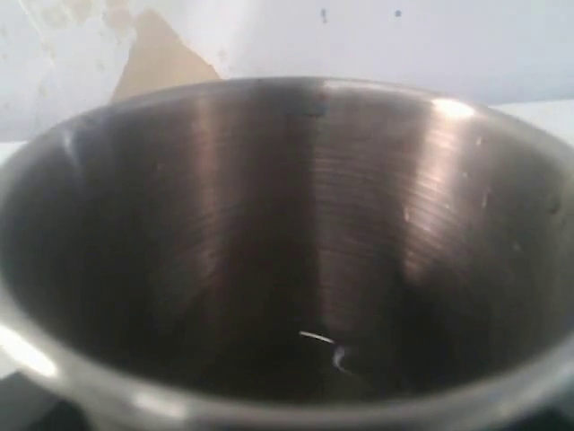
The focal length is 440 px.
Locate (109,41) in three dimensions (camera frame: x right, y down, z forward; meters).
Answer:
(-0.145, -0.127, 0.367)

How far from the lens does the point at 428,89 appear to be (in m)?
0.436

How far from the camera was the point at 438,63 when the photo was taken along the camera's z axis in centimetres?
42.3

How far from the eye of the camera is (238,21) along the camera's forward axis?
375mm

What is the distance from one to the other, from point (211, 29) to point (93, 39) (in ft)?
0.312

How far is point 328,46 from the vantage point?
398 mm

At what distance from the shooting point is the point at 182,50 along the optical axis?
37.9 cm

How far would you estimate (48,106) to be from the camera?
38.6 cm

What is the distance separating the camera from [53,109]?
0.388 metres

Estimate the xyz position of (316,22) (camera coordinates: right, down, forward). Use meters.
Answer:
(0.027, -0.150, 0.386)

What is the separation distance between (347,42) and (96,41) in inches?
8.41

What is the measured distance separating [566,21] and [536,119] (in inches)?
3.69

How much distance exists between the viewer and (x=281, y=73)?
0.403m

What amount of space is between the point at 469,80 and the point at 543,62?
0.076 metres

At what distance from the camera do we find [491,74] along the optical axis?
439mm

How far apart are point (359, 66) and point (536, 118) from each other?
0.188 m

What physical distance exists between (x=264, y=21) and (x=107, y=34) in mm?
129

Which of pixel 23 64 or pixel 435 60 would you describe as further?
pixel 435 60

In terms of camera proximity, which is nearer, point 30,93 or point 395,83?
point 30,93

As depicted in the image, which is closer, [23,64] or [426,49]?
[23,64]

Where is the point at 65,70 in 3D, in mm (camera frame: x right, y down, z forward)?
(-184, -105, 373)
